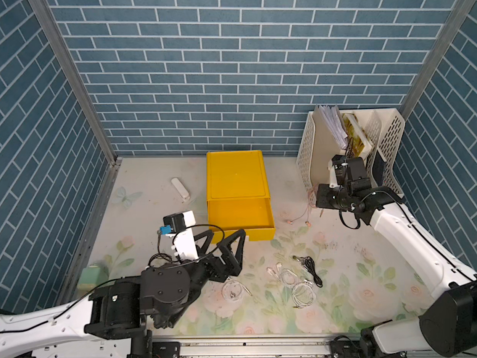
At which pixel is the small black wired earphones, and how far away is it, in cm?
(307, 262), 92.2 cm
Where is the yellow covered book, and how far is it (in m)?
(359, 144), 0.912 m
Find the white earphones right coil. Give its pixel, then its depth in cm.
(303, 294), 85.8 cm
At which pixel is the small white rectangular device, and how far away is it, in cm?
(182, 190), 108.3 cm
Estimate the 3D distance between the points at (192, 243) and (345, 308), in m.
0.596
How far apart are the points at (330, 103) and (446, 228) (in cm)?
56.8
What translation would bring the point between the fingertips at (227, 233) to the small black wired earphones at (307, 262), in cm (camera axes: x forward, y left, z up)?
33.3, -25.4, -15.5
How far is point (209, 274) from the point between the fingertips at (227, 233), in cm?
10.4
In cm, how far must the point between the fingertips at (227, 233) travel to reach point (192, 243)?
11.0
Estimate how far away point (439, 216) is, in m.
0.916
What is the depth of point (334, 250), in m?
0.959
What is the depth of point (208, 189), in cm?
84.4
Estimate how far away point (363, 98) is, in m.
1.049
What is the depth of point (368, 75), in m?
0.984
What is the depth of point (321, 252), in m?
0.956
